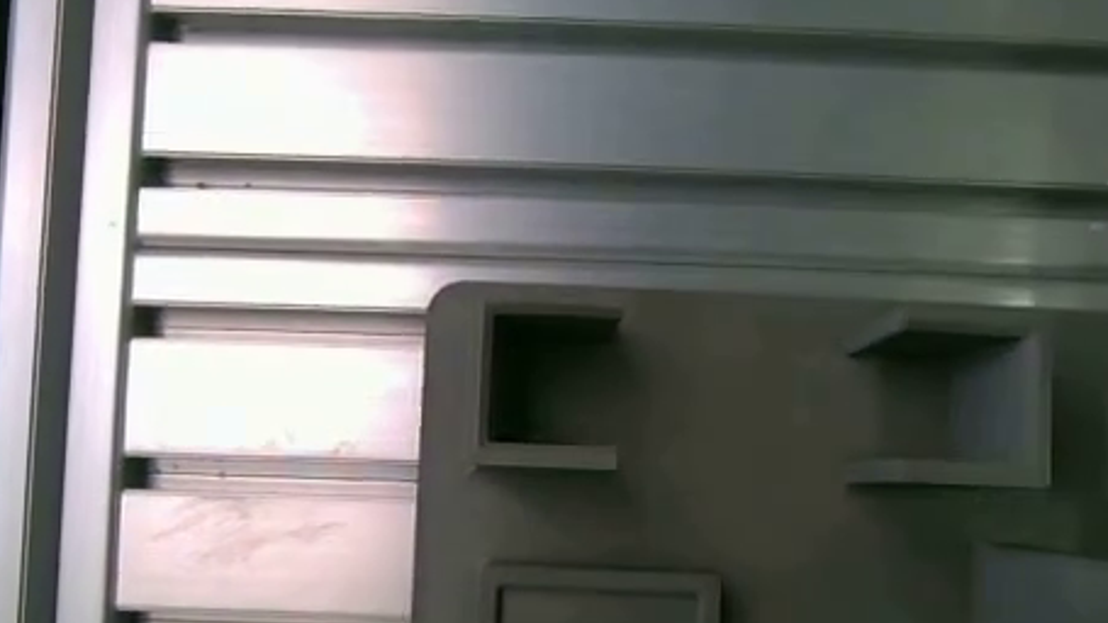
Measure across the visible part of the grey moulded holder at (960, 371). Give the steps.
True size: about 3.8 cm
Edge pixels: (948, 310), (948, 485)
Apparent size = 485 - 310 = 175 px
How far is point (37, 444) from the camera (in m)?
0.251
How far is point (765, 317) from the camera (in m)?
0.248
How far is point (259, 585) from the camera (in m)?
0.250
